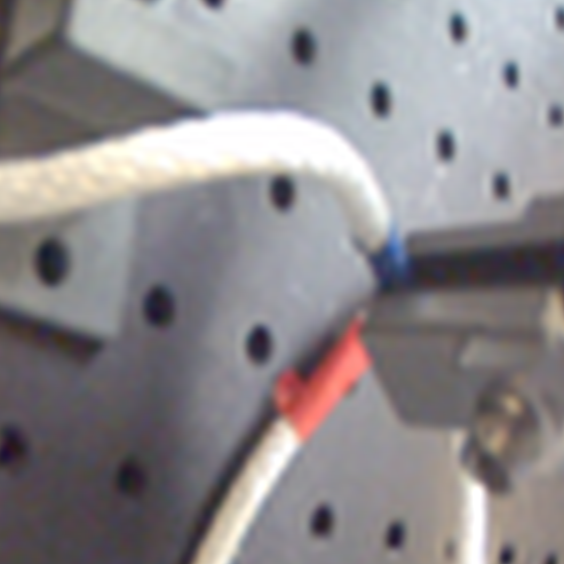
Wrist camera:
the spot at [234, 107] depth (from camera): 16.7 centimeters
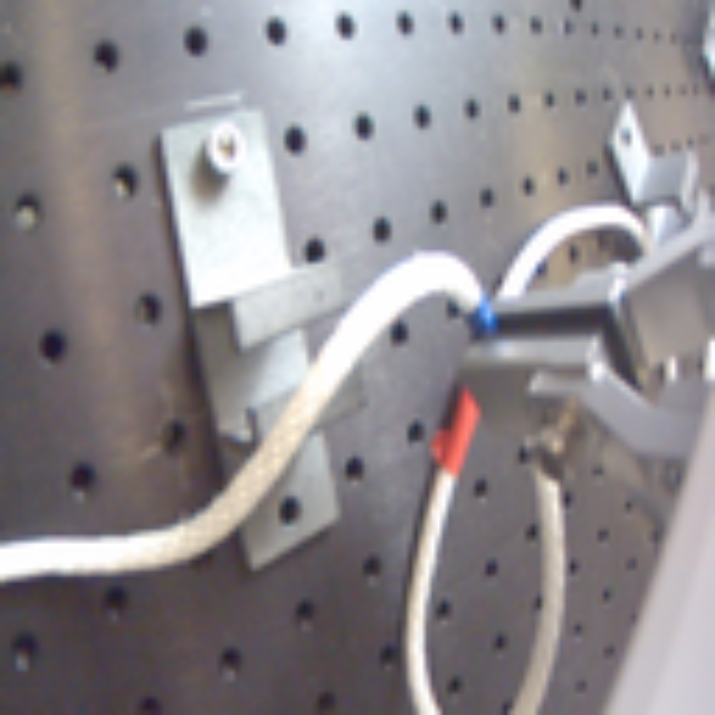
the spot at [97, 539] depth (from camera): 13.0 centimeters
